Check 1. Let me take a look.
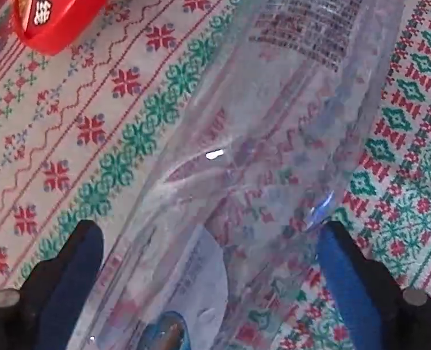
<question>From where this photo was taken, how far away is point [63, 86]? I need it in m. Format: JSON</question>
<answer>{"result_m": 0.167}</answer>
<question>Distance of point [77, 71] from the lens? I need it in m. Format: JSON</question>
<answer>{"result_m": 0.168}</answer>
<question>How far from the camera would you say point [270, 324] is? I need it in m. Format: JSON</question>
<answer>{"result_m": 0.139}</answer>
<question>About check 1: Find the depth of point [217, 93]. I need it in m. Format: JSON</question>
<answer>{"result_m": 0.150}</answer>
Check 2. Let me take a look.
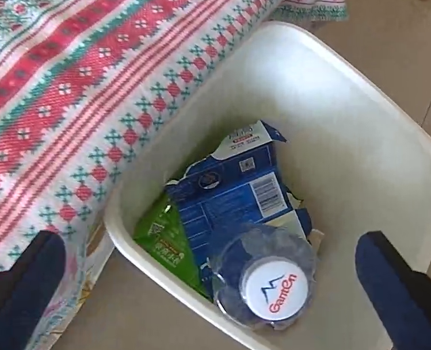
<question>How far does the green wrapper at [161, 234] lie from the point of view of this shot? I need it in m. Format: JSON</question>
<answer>{"result_m": 0.373}</answer>
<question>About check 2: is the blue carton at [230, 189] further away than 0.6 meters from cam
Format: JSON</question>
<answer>{"result": false}</answer>
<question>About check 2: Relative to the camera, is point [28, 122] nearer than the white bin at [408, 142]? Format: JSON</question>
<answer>{"result": true}</answer>
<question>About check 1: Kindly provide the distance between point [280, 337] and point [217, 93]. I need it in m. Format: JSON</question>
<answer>{"result_m": 0.109}</answer>
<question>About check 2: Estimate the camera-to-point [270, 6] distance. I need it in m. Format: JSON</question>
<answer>{"result_m": 0.222}</answer>
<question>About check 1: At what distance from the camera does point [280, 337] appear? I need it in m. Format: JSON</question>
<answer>{"result_m": 0.138}</answer>
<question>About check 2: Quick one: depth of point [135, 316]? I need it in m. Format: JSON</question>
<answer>{"result_m": 0.420}</answer>
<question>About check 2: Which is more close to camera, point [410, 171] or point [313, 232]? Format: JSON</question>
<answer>{"result": "point [410, 171]"}</answer>
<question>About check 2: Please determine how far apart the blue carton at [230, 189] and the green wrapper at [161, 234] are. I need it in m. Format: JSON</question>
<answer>{"result_m": 0.089}</answer>
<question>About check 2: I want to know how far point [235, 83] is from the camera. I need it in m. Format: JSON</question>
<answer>{"result_m": 0.316}</answer>
